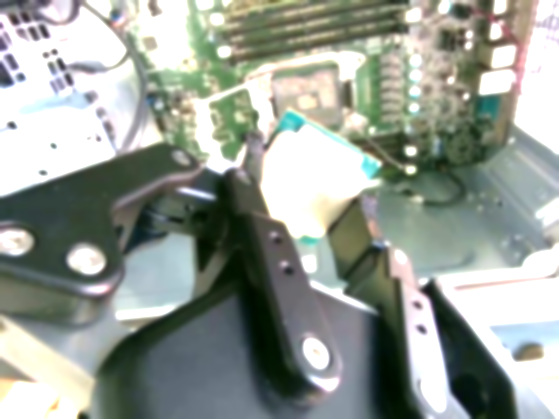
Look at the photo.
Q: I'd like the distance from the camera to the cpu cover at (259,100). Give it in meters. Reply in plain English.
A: The cpu cover at (259,100) appears at a camera distance of 0.303 m.
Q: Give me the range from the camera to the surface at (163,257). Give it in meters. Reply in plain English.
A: The camera is separated from the surface at (163,257) by 0.317 m.
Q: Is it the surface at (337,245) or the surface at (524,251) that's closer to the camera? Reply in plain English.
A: Out of the surface at (337,245) and the surface at (524,251), closest to the camera is the surface at (337,245).
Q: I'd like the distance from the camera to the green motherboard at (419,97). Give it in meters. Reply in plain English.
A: Measured from the camera, the green motherboard at (419,97) is 0.306 m away.
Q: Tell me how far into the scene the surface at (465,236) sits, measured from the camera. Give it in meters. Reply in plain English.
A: Along the camera's viewing axis, the surface at (465,236) is 0.268 m out.
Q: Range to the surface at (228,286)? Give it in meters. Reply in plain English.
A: The photo places the surface at (228,286) at a depth of 0.076 m.
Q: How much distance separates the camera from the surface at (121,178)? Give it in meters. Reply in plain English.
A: The distance between the lens and the surface at (121,178) is 0.083 m.
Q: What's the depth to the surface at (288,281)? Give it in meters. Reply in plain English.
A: The distance from the camera to the surface at (288,281) is 0.074 m.
